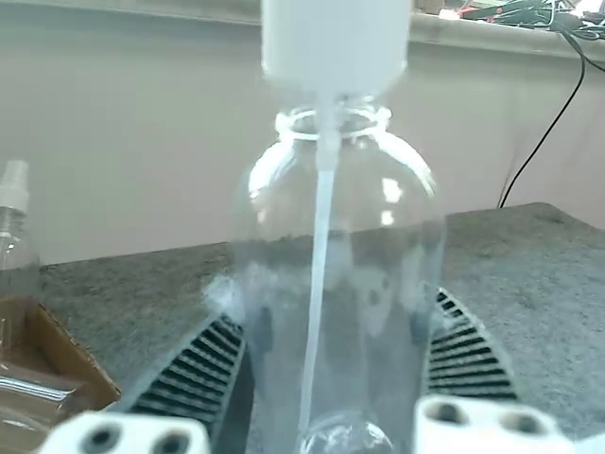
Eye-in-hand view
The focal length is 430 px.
Input: camera to the bottle at (332, 236) distance pls
Output: Its depth is about 9.0 cm.
Input: How far is the bottle at (332, 236) from the spot at (548, 107)?
Output: roughly 69.9 cm
Input: How far off is the spot at (195, 189) from whoever took this picture?
Output: Estimated at 46.3 cm.
Input: Determine the distance from the spot at (540, 83) to the spot at (344, 414).
Output: It's about 67.2 cm.
Input: Relative to the spot at (386, 383), how far back does the spot at (184, 72) sit?
Output: 30.9 cm.
Input: depth of the spot at (548, 107)
Output: It's roughly 65.4 cm from the lens.
Input: Between the spot at (540, 83) and the spot at (344, 414), what's closest to the camera?
Output: The spot at (344, 414).
